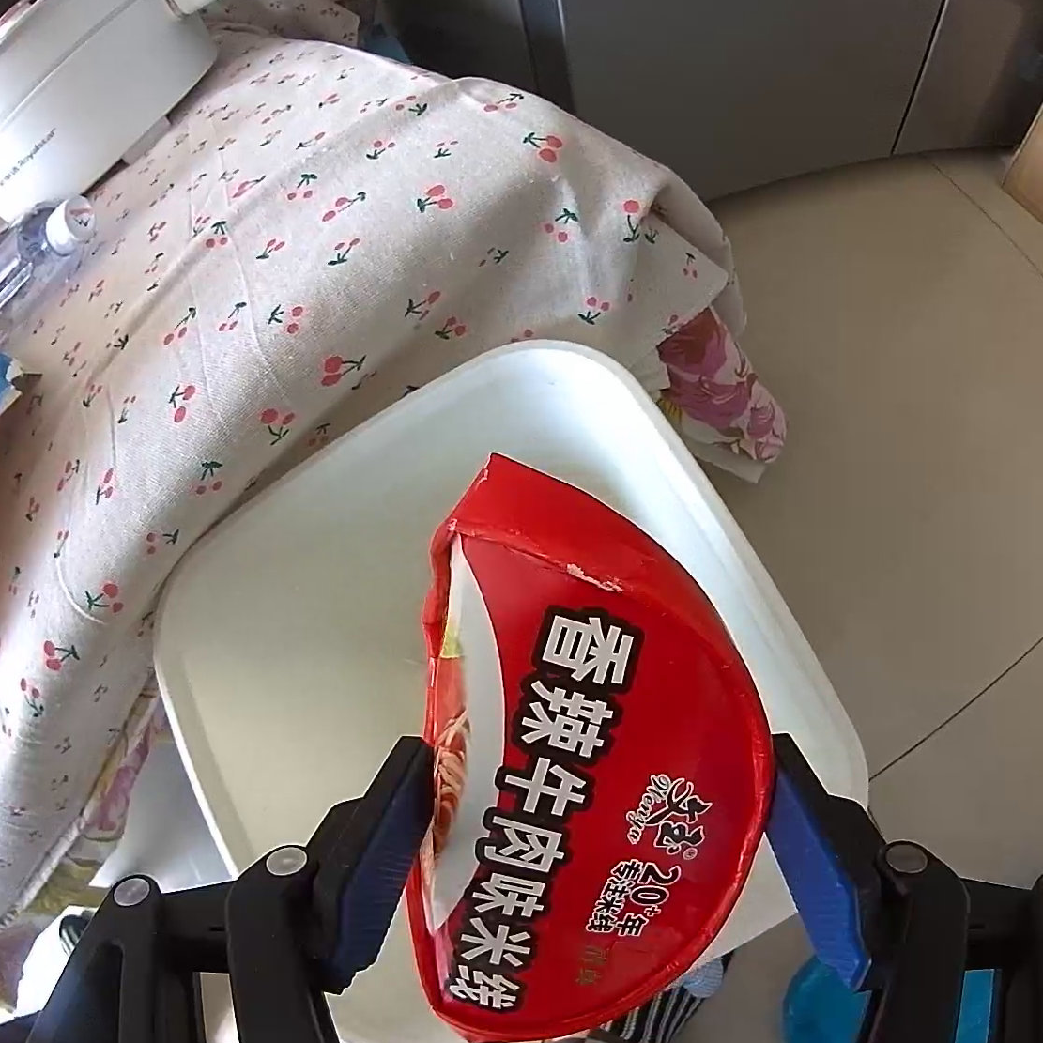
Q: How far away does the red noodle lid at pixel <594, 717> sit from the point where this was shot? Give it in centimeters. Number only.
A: 9.5
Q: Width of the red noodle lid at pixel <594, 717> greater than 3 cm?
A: Yes.
